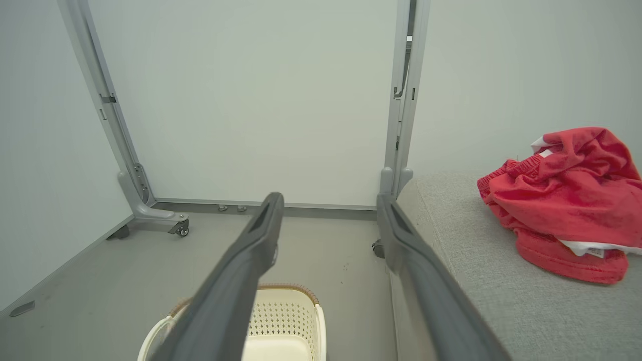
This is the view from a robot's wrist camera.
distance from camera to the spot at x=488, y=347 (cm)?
5.2 centimeters
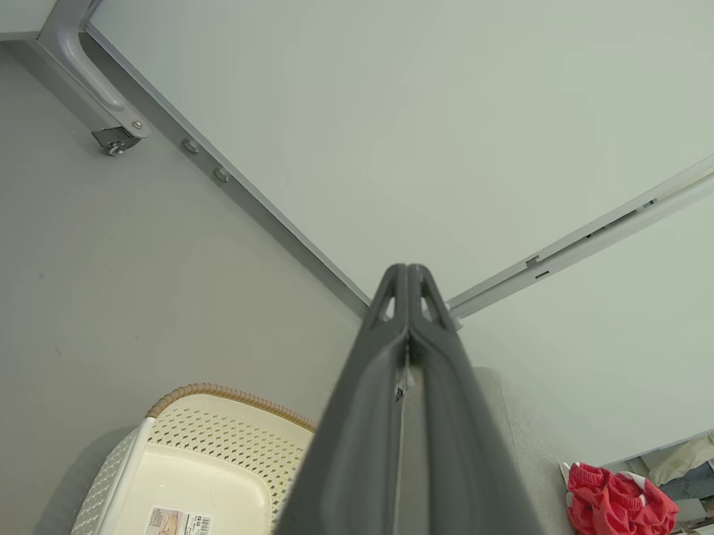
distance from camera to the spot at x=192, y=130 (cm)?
77.8 centimeters
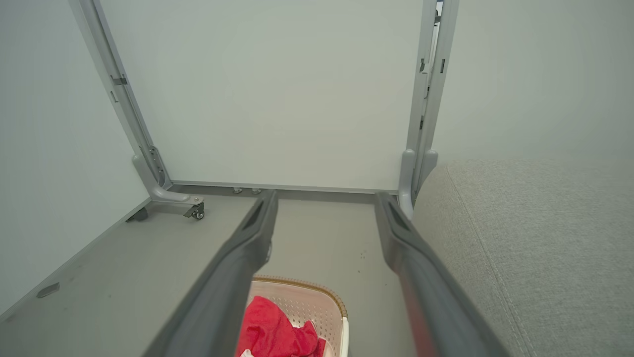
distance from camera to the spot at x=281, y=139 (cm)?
84.6 centimeters
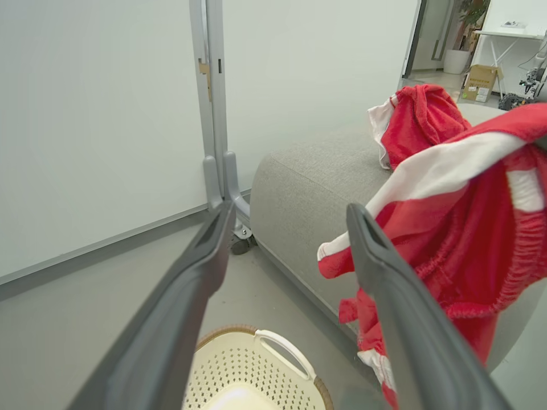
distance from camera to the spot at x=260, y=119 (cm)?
88.7 centimeters
